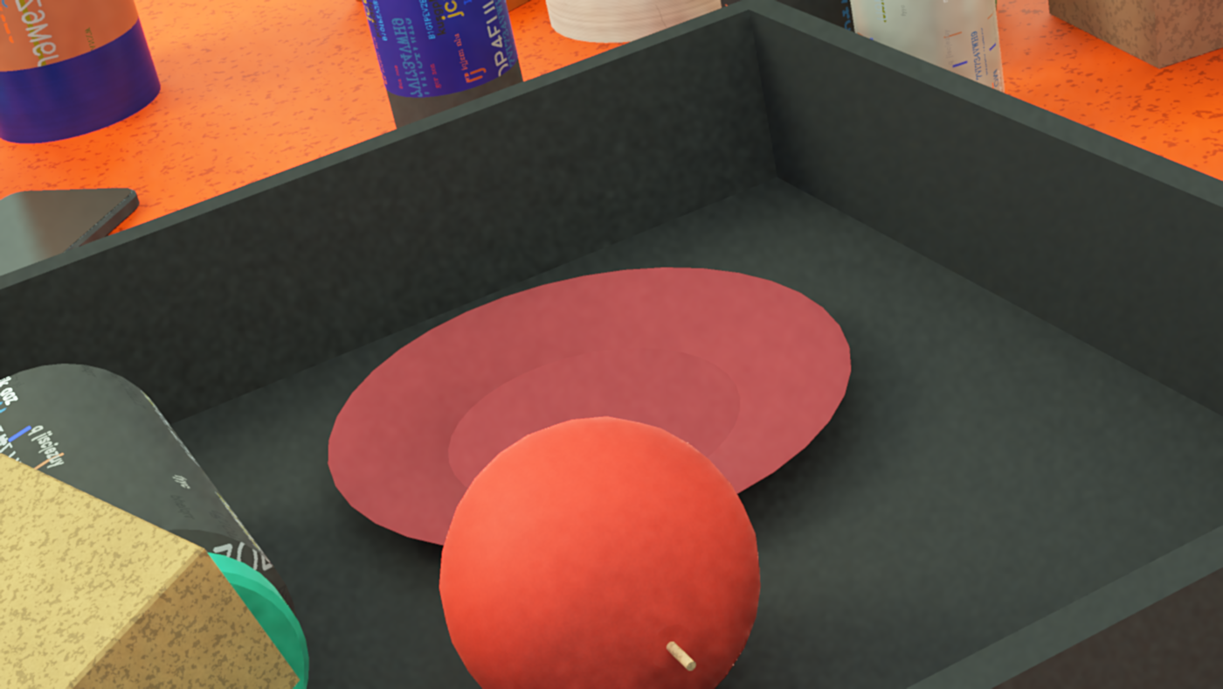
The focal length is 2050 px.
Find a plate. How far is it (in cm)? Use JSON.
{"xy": [584, 360], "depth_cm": 71.6}
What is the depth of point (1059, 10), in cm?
92.1
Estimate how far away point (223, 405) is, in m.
0.748
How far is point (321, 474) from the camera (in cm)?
69.1
